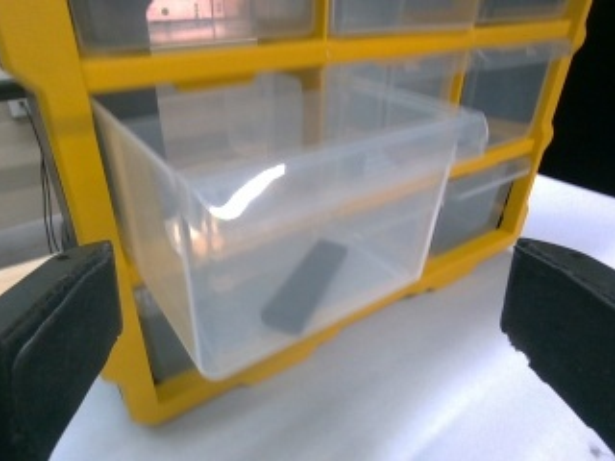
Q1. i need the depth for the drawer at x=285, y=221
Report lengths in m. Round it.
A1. It's about 0.14 meters away.

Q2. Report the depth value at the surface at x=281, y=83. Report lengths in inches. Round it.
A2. 9 inches, roughly.

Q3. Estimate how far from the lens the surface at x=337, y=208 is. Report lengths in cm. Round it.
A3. It's roughly 15 centimeters from the lens.

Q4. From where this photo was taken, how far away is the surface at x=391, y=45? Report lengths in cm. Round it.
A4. I'd estimate 24 centimeters.

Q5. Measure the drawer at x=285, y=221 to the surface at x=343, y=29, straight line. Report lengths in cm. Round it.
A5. approx 13 centimeters

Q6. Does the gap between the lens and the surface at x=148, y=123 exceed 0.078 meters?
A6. yes

